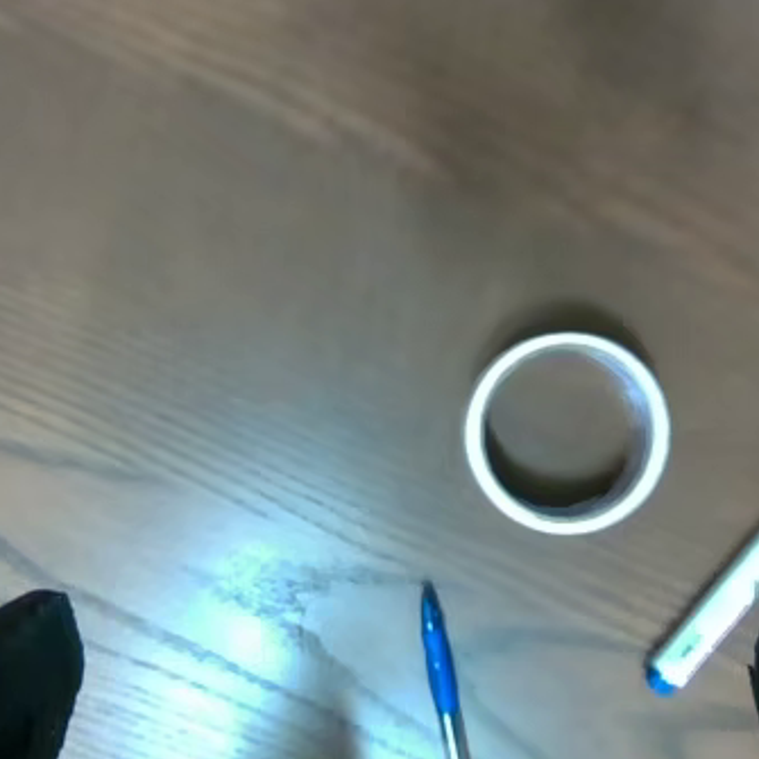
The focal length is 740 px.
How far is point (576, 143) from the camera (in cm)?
35.3
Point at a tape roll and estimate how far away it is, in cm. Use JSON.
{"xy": [574, 519], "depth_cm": 33.8}
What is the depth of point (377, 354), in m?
0.354
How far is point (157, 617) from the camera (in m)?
0.355
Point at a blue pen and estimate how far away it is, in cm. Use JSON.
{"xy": [751, 574], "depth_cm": 34.6}
